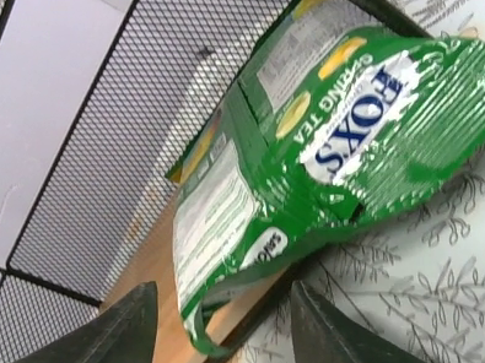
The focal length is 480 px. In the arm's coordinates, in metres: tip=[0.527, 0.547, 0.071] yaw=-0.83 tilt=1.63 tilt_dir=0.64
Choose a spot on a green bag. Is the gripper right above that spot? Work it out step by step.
Green bag: at (345, 122)
Going straight down, the gripper lands at: (334, 341)
Error right in the picture ≈ 0.055 m
Error up in the picture ≈ 0.032 m
Picture right, in the arm's axes = (cos(yaw), sin(yaw)) = (cos(-0.83), sin(-0.83)) = (0.675, -0.738)
Picture up, in the arm's axes = (-sin(yaw), cos(yaw)) = (0.738, 0.675)
Move = error right * picture right + error up * picture up = 0.055 * (0.675, -0.738) + 0.032 * (0.738, 0.675) = (0.061, -0.019) m
Target = tip + move = (0.527, 0.547) + (0.061, -0.019) = (0.588, 0.528) m
Length of the move = sqrt(0.061^2 + (-0.019)^2) = 0.064 m
Lined up (within 0.02 m)? 0.064 >= 0.02, so no
